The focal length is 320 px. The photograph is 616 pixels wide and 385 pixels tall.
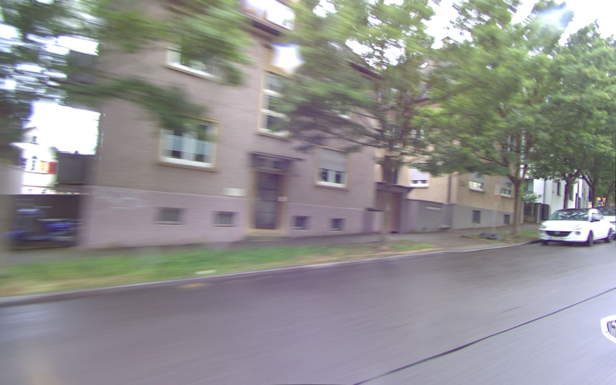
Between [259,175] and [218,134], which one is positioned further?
[259,175]

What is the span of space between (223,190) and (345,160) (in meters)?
5.85

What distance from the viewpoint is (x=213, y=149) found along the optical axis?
1100 cm

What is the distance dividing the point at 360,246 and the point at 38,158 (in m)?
33.2

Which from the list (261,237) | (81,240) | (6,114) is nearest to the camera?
(6,114)

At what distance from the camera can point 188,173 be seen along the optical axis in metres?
10.5

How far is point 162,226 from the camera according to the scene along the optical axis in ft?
33.1

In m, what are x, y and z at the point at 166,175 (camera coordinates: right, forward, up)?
(-4.63, 10.18, 0.60)

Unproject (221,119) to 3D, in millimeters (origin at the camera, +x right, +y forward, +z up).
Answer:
(-3155, 11164, 2545)

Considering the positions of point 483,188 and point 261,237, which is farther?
point 483,188

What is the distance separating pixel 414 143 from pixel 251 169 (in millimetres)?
6831

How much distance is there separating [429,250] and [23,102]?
10.6 m

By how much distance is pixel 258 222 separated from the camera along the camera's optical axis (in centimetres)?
1218

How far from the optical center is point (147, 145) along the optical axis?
388 inches

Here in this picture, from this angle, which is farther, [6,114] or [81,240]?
[81,240]

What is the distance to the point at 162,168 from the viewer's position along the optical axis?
10.1 metres

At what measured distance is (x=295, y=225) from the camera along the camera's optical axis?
43.6 ft

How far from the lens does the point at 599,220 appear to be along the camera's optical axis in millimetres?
13528

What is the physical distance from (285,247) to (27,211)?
288 inches

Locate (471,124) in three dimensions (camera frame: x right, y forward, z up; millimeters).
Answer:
(5709, 11195, 2391)

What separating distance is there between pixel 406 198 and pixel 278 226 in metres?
7.72

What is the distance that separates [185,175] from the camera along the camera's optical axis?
1050 centimetres

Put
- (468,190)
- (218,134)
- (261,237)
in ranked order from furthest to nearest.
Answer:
(468,190) → (261,237) → (218,134)
